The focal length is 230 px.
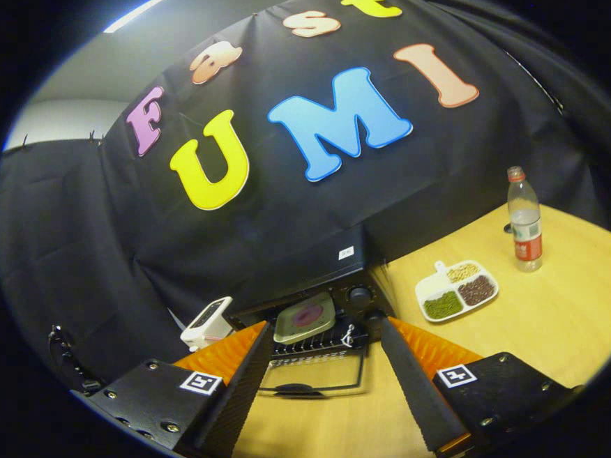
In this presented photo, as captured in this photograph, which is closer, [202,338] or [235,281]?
[202,338]

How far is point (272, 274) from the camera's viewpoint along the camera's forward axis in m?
0.559

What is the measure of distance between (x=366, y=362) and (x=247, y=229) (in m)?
0.583

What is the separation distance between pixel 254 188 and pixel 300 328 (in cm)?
49.7

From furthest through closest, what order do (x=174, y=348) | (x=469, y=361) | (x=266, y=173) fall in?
(x=174, y=348), (x=266, y=173), (x=469, y=361)

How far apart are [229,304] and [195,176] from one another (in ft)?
1.781

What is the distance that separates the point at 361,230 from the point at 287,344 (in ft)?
1.155

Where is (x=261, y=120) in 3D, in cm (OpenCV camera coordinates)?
(-14.8, -39.3, 63.1)

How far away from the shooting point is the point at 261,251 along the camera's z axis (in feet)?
2.465

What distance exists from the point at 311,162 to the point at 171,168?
1.893ft

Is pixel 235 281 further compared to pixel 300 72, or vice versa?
pixel 235 281

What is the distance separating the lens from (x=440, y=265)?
1.565 feet

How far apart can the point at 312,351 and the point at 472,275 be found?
1.267 ft

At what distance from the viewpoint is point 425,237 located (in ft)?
2.002

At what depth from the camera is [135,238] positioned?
3.031 feet

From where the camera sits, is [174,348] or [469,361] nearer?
[469,361]

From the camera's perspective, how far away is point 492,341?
0.673ft

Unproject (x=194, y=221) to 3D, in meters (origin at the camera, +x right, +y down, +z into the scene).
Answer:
(-0.433, -0.035, 0.792)

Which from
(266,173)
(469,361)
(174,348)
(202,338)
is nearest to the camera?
(469,361)

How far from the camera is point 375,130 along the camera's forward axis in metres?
0.562

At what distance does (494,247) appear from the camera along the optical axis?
15.73 inches

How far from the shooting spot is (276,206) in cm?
69.6

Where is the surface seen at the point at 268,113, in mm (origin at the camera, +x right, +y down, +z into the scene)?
(-125, -419, 620)
